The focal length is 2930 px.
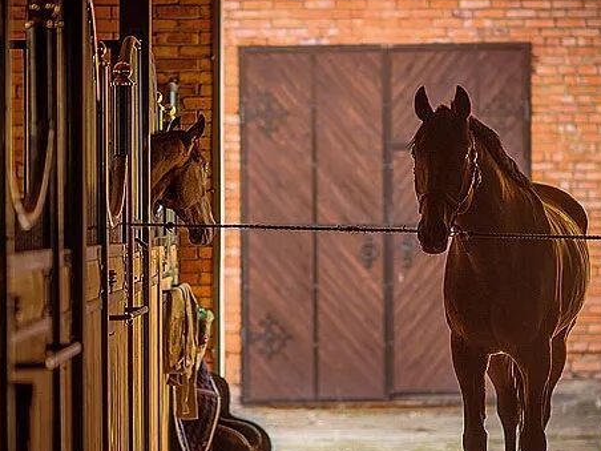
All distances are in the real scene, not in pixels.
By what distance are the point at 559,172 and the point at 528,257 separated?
1038cm

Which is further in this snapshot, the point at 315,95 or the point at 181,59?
the point at 315,95

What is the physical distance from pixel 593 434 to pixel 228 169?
4.39 meters

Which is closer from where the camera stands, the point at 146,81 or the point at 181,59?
the point at 146,81

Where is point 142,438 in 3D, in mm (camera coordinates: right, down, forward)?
(-620, 837, 11494)

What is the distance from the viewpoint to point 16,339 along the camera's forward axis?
6010 mm

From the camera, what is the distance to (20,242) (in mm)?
7028

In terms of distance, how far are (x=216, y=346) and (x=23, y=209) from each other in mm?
9988

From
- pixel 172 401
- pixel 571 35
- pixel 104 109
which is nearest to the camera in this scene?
pixel 104 109

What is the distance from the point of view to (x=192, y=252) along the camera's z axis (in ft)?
52.5

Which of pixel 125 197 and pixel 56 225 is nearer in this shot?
pixel 56 225

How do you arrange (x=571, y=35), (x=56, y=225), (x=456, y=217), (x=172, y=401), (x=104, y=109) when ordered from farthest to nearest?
(x=571, y=35)
(x=172, y=401)
(x=456, y=217)
(x=104, y=109)
(x=56, y=225)

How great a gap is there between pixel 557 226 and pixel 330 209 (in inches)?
375

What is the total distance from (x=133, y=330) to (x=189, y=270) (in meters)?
5.29

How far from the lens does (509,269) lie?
11.4 metres

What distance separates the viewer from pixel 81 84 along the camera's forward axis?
745 cm

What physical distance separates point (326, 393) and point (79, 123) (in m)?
14.5

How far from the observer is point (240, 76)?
21577 mm

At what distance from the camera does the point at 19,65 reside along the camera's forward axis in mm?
13655

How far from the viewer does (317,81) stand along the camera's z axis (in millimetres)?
21775

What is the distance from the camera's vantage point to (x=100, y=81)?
9.01 meters

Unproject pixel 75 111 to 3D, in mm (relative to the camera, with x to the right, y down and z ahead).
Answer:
(-572, -290, 7418)

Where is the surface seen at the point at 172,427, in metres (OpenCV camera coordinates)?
(-0.62, 0.98, 14.21)
